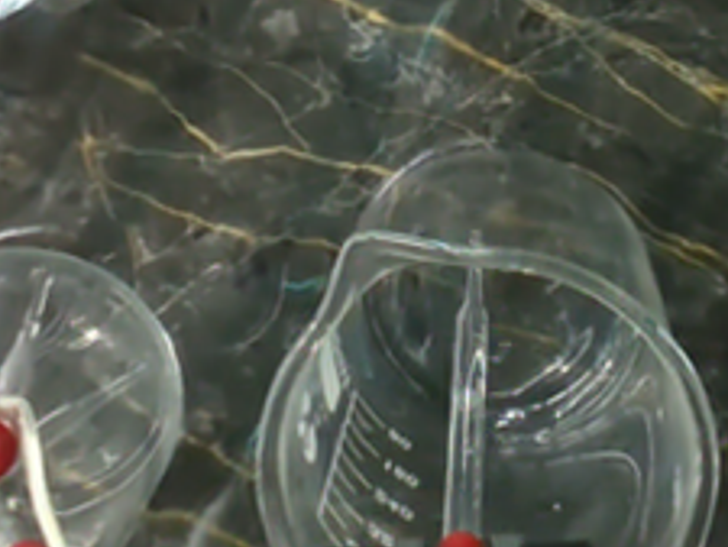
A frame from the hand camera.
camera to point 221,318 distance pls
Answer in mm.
Looks like 378 mm.
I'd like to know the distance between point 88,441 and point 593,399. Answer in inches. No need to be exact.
Looks like 5 in.
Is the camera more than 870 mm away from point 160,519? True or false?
false
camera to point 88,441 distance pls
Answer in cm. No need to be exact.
Around 37 cm.
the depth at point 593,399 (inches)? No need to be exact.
The camera is 14 in from point 593,399.
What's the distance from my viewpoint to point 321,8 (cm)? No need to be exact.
That's 35 cm.
